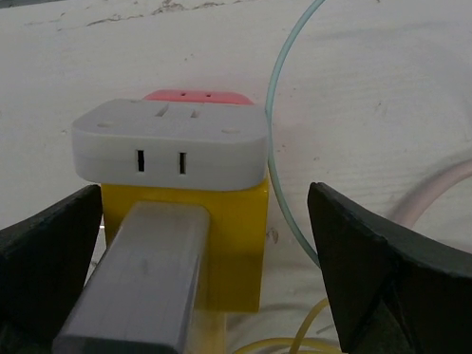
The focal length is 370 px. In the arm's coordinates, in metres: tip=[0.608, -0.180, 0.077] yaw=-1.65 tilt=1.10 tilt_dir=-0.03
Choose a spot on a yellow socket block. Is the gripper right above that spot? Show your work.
Yellow socket block: at (237, 212)
Where the gripper would land: (206, 190)
Offset right in the image ≈ 0.014 m
Offset up in the image ≈ -0.009 m
Image right, in the arm's axes = (cos(yaw), sin(yaw)) = (cos(-1.65), sin(-1.65)) = (-0.079, -0.997)
Image up, in the arm's axes = (-sin(yaw), cos(yaw)) = (0.997, -0.079)
Move = offset right × image right + offset up × image up = 0.014 × (-0.079, -0.997) + (-0.009) × (0.997, -0.079) = (-0.010, -0.013) m
Goal = tip + move = (0.608, -0.180) + (-0.010, -0.013) = (0.598, -0.193) m
Distance to move = √((-0.010)² + (-0.013)²) = 0.016 m
Lined up (within 0.02 m)? 0.016 < 0.02, so yes
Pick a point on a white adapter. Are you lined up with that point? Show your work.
White adapter: at (135, 142)
Where the gripper would land: (206, 190)
Offset right in the image ≈ -0.016 m
Offset up in the image ≈ 0.010 m
Image right, in the arm's axes = (cos(yaw), sin(yaw)) = (cos(-1.65), sin(-1.65)) = (-0.079, -0.997)
Image up, in the arm's axes = (-sin(yaw), cos(yaw)) = (0.997, -0.079)
Move = offset right × image right + offset up × image up = -0.016 × (-0.079, -0.997) + 0.010 × (0.997, -0.079) = (0.011, 0.015) m
Goal = tip + move = (0.608, -0.180) + (0.011, 0.015) = (0.619, -0.165) m
Distance to move = √(0.011² + 0.015²) = 0.019 m
Lined up (within 0.02 m)? 0.019 < 0.02, so yes
